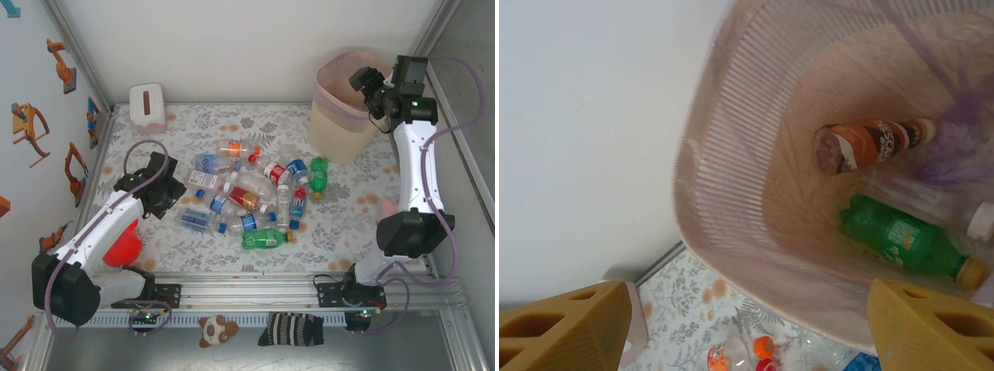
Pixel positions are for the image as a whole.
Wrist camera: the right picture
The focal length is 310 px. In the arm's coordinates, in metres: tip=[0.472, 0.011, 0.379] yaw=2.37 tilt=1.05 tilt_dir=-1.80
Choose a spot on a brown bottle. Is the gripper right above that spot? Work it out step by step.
Brown bottle: at (870, 143)
Where the gripper would land: (966, 300)
Gap right in the image: about -0.032 m
Gap up in the image: about 0.162 m
Image right, in the arm's axes = (cos(yaw), sin(yaw)) = (cos(2.37), sin(2.37)) = (-0.717, 0.697)
Image up, in the arm's axes = (-sin(yaw), cos(yaw)) = (-0.697, -0.717)
Move = gap right * image right + gap up * image up = -0.032 * (-0.717, 0.697) + 0.162 * (-0.697, -0.717) = (-0.090, -0.138) m
Goal = tip + move = (0.472, 0.011) + (-0.090, -0.138) = (0.382, -0.127) m
Length of the move = sqrt((-0.090)^2 + (-0.138)^2) = 0.165 m
Lined up (within 0.02 m)? 0.165 >= 0.02, so no
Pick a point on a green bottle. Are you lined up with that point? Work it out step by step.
Green bottle: at (901, 240)
Where the gripper would land: (966, 300)
Gap right in the image: about -0.040 m
Gap up in the image: about 0.067 m
Image right, in the arm's axes = (cos(yaw), sin(yaw)) = (cos(2.37), sin(2.37)) = (-0.717, 0.697)
Image up, in the arm's axes = (-sin(yaw), cos(yaw)) = (-0.697, -0.717)
Move = gap right * image right + gap up * image up = -0.040 * (-0.717, 0.697) + 0.067 * (-0.697, -0.717) = (-0.018, -0.076) m
Goal = tip + move = (0.472, 0.011) + (-0.018, -0.076) = (0.454, -0.065) m
Length of the move = sqrt((-0.018)^2 + (-0.076)^2) = 0.078 m
Lined up (within 0.02 m)? 0.078 >= 0.02, so no
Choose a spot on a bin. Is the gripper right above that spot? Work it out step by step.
Bin: at (731, 193)
Where the gripper would land: (966, 300)
Gap right in the image: about -0.127 m
Gap up in the image: about 0.097 m
Image right, in the arm's axes = (cos(yaw), sin(yaw)) = (cos(2.37), sin(2.37)) = (-0.717, 0.697)
Image up, in the arm's axes = (-sin(yaw), cos(yaw)) = (-0.697, -0.717)
Move = gap right * image right + gap up * image up = -0.127 * (-0.717, 0.697) + 0.097 * (-0.697, -0.717) = (0.023, -0.158) m
Goal = tip + move = (0.472, 0.011) + (0.023, -0.158) = (0.495, -0.147) m
Length of the move = sqrt(0.023^2 + (-0.158)^2) = 0.160 m
Lined up (within 0.02 m)? 0.160 >= 0.02, so no
